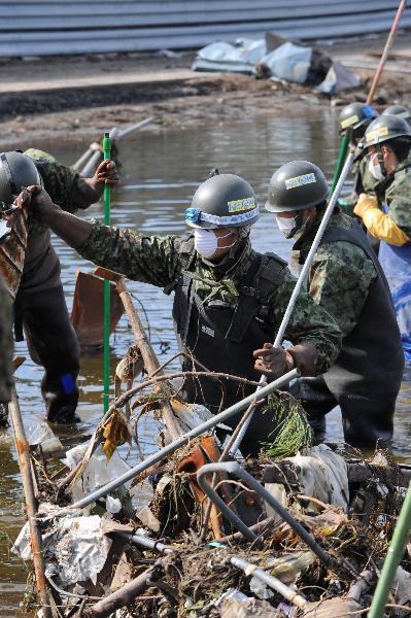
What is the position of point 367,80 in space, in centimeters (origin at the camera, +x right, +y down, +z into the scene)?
(323, -456, 2538)

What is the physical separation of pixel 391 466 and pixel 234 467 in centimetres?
167

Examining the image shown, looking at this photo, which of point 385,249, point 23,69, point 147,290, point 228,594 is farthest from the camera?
point 23,69

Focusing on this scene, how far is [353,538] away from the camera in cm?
489

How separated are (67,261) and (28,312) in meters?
4.37

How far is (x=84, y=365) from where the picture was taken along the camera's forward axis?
10.6 m

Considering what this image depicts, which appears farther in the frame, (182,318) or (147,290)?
(147,290)

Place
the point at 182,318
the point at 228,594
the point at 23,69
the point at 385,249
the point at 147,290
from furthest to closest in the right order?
the point at 23,69
the point at 147,290
the point at 385,249
the point at 182,318
the point at 228,594

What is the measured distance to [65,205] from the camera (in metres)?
8.57

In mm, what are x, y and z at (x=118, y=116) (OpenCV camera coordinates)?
(-1526, -3387, 22375)

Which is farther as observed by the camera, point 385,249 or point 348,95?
point 348,95

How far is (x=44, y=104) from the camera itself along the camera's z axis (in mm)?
22625

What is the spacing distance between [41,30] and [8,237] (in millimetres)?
20200

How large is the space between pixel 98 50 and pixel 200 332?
68.2ft

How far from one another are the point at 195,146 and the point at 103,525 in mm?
16045

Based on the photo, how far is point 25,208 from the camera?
20.4ft

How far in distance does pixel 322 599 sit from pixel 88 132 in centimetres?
1757

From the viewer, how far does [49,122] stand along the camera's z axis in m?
21.8

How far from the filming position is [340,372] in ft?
25.3

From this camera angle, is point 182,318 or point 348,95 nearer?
point 182,318

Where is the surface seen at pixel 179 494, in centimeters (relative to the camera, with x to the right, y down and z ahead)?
(-11, 77, 523)

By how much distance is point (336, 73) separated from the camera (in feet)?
82.8

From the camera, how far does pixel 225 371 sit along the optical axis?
6.31m
